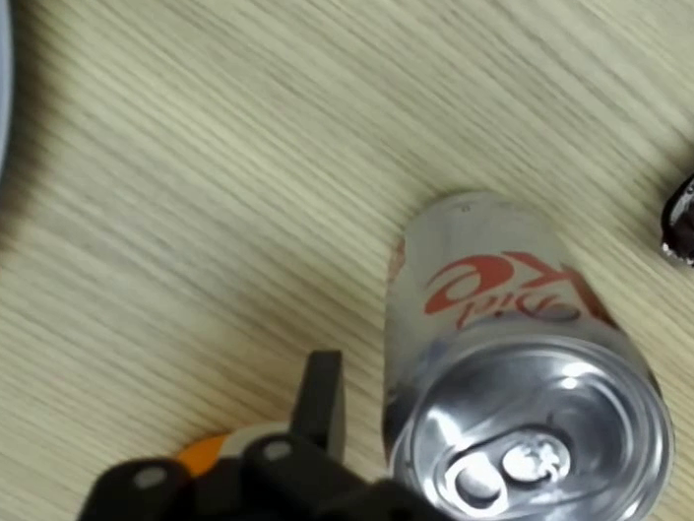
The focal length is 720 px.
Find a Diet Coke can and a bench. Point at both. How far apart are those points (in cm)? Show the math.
Diet Coke can: at (514, 370), depth ≈ 13.4 cm
Bench: at (178, 203), depth ≈ 22.7 cm
Difference in the image plane ≈ 10.1 cm
Depth difference = 22.7 - 13.4 = 9.3 cm
Straight-line distance = √(difference in the image plane² + depth difference²) = √(10.1² + 9.3²) = 13.7 cm
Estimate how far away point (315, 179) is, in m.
0.224
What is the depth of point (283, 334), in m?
0.243
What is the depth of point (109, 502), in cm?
10.3
